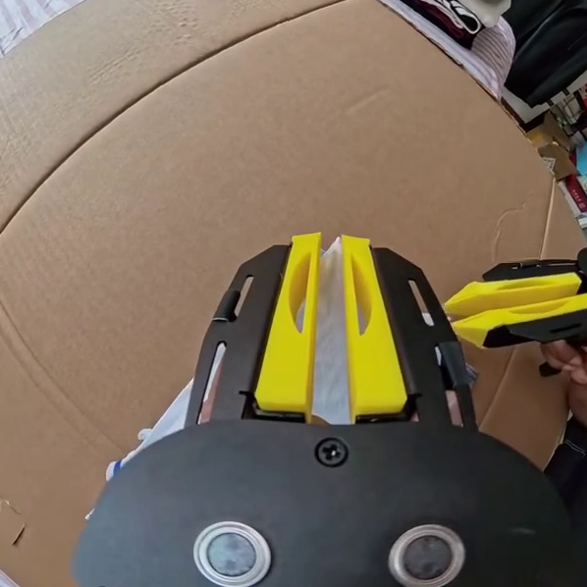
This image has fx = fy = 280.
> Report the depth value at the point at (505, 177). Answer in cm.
It's 30.1 cm away.
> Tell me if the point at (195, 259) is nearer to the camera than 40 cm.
Yes.
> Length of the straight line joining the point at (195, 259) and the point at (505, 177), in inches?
16.5 in or so.
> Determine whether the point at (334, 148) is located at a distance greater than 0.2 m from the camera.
Yes.
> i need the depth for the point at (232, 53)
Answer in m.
About 0.227 m from the camera.
